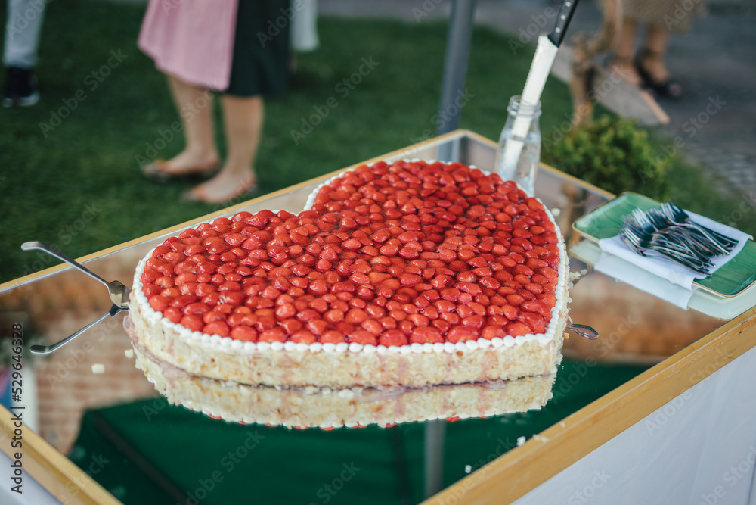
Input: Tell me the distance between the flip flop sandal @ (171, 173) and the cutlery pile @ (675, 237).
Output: about 1.42 meters
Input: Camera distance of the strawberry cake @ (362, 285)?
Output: about 1.21 meters
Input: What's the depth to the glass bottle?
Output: about 1.51 meters
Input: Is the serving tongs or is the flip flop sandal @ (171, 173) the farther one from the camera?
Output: the flip flop sandal
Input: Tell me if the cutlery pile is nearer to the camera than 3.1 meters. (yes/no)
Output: yes
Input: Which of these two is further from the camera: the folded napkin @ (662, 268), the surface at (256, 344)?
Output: the folded napkin @ (662, 268)
